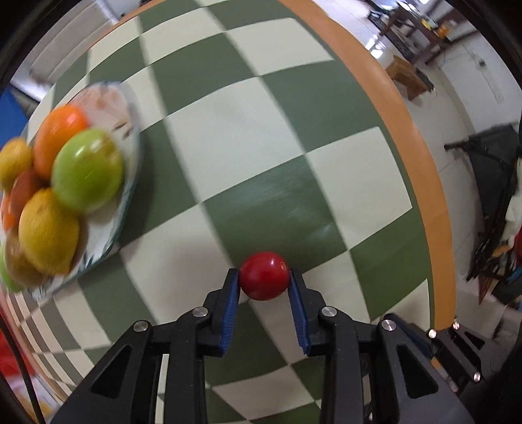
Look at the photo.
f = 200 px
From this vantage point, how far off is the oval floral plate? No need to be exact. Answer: Approximately 12 centimeters.
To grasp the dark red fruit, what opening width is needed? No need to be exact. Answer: Approximately 3 centimeters.
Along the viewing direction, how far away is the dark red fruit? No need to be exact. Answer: Approximately 11 centimeters.
